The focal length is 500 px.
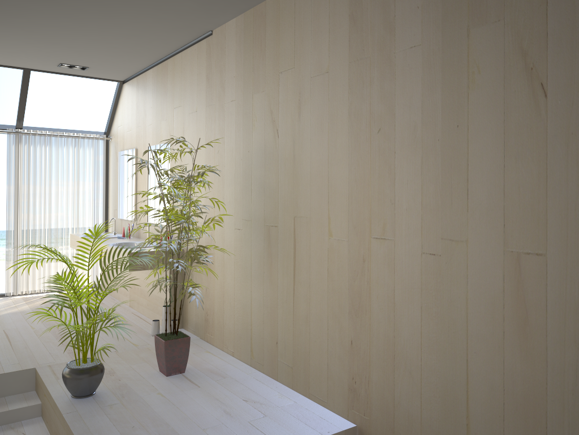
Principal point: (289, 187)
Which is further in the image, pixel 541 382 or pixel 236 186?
pixel 236 186

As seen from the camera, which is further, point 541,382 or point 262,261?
point 262,261

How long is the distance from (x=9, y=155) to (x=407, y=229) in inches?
217

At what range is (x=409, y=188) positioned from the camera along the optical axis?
2.58m

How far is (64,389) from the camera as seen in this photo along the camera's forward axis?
3.36m

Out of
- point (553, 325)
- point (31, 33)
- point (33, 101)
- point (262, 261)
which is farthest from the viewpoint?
point (33, 101)

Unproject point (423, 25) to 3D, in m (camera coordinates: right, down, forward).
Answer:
(0.67, -0.81, 2.51)

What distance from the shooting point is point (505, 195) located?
214 centimetres

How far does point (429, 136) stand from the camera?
2.48 meters

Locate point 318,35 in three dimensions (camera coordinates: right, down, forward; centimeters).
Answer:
(18, -97, 321)

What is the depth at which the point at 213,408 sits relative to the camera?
3.09 meters

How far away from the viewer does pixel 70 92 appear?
52.3 ft

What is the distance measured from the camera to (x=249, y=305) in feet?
12.7

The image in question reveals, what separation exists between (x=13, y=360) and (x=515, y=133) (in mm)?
3948

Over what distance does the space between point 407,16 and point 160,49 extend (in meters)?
3.13

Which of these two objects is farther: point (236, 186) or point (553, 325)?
point (236, 186)

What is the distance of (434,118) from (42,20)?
3.44m

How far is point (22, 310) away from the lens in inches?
219

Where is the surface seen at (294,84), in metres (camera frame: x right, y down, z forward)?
(0.03, -0.70, 3.41)

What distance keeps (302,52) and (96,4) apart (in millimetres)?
1700

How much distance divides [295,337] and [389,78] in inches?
71.1

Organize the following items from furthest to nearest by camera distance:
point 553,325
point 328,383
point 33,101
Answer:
point 33,101 → point 328,383 → point 553,325

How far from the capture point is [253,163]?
3836 mm
